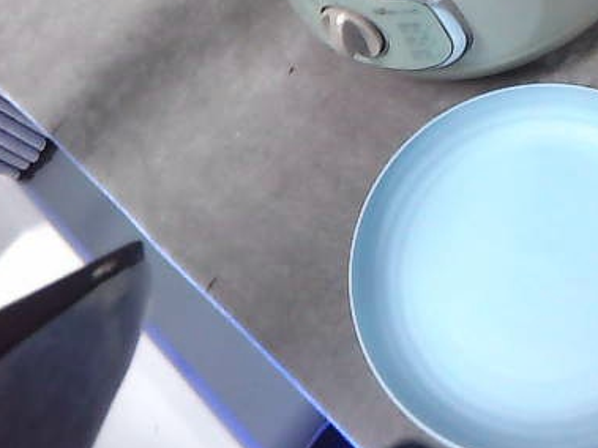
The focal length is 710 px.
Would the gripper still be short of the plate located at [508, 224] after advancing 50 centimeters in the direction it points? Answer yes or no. No.
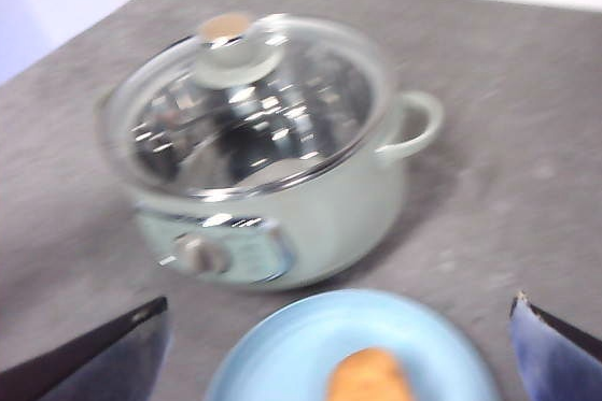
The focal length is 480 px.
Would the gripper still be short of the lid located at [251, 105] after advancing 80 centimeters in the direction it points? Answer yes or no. No.
